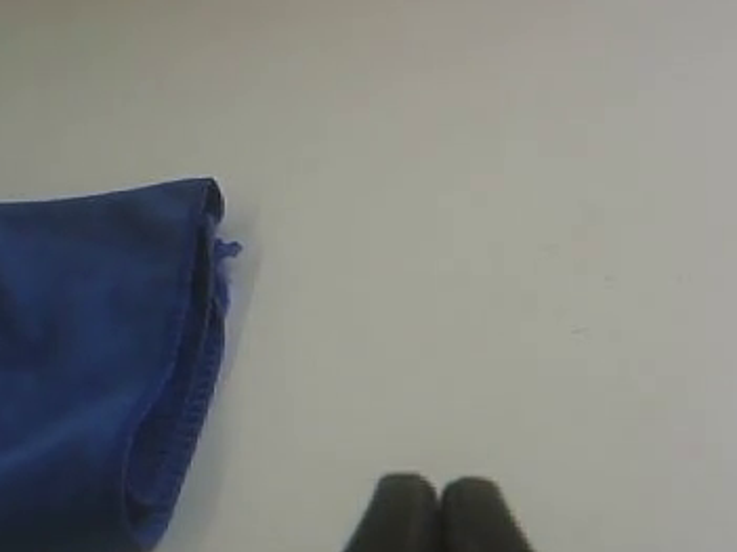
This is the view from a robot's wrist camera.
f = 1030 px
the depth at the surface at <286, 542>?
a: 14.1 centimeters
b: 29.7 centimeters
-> b
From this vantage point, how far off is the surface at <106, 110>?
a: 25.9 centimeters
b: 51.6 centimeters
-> b
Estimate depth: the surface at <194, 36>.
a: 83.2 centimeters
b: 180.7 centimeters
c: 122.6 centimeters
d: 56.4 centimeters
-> d
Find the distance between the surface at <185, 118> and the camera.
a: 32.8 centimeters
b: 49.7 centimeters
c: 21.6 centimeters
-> b
